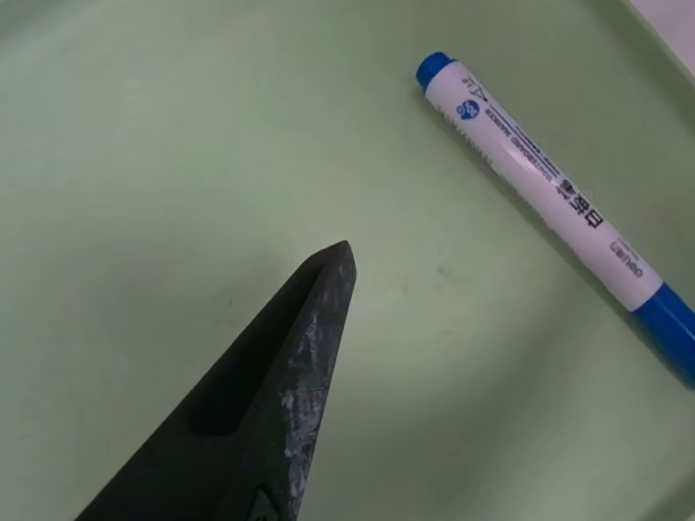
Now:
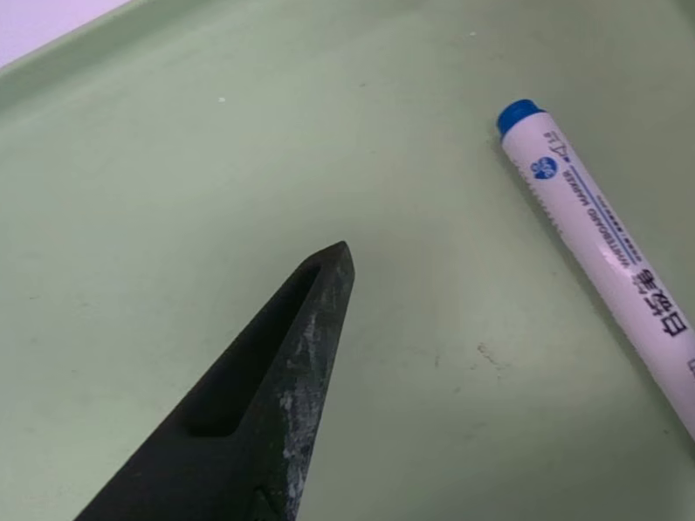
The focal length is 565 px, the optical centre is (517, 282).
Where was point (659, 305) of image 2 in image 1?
[580, 206]
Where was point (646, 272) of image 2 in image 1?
[566, 182]
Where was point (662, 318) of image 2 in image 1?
[584, 215]
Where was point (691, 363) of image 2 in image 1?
[612, 245]
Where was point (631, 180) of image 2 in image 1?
[536, 109]
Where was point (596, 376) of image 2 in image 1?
[538, 272]
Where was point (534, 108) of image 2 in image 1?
[447, 59]
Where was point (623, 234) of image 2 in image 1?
[542, 154]
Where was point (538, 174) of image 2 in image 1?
[464, 116]
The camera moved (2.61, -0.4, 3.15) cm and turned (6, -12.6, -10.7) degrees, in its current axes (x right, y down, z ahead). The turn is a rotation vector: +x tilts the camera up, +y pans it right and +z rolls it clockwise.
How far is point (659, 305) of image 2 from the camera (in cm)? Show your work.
Match in image 1: (580, 206)
Lens distortion: small
Corrected for the turn = (580, 206) rotated by (-6, 12.6, 10.7) degrees = (718, 289)
Shift in x = 718 − 659 = 59 px
Pixels from centre = 718 − 517 = 201 px
Depth = (focal length × move right − pixels from centre × move ahead) / shift = (565 × 2.61 − 201 × 3.15) / 59 = (1474.65 − 633.15) / 59 = 841.5 / 59 = 14.3 cm
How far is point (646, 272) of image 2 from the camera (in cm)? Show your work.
Match in image 1: (566, 182)
Lens distortion: small
Corrected for the turn = (566, 182) rotated by (-6, 12.6, 10.7) degrees = (707, 262)
Shift in x = 707 − 646 = 61 px
Pixels from centre = 707 − 517 = 190 px
Depth = (focal length × move right − pixels from centre × move ahead) / shift = (565 × 2.61 − 190 × 3.15) / 61 = (1474.65 − 598.5) / 61 = 876.15 / 61 = 14.4 cm
